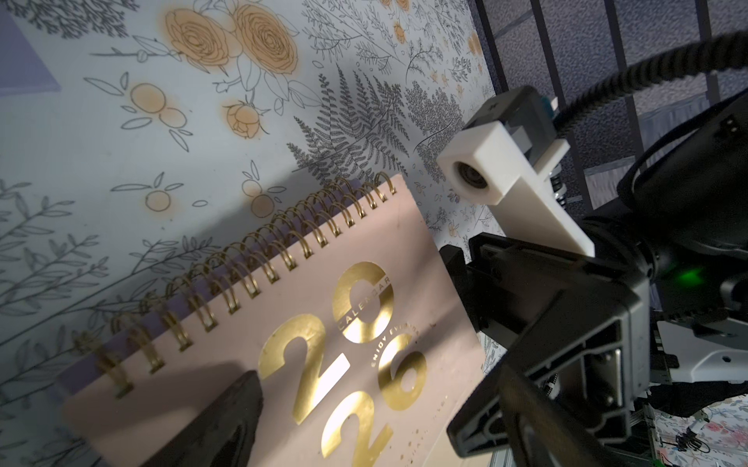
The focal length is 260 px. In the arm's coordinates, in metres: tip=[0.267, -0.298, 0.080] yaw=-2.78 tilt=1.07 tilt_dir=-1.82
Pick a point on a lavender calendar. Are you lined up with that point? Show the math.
Lavender calendar: pixel (69, 378)
Where the gripper would land, going straight down: (331, 372)
Error right in the picture ≈ -0.078 m
Error up in the picture ≈ 0.005 m, ignoring height (the point only appears below the landing spot because of the viewpoint)
Picture right, in the arm's axes = (cos(yaw), sin(yaw)) = (cos(-2.78), sin(-2.78)) = (-0.935, -0.354)
Picture up, in the arm's axes = (-sin(yaw), cos(yaw)) = (0.354, -0.935)
Move = error right × picture right + error up × picture up = -0.078 × (-0.935, -0.354) + 0.005 × (0.354, -0.935) = (0.075, 0.023) m
Target = tip + move = (0.267, -0.298) + (0.075, 0.023) = (0.342, -0.275) m
Length of the move = √(0.075² + 0.023²) = 0.078 m
Lined up (within 0.02 m)? 0.078 ≥ 0.02, so no
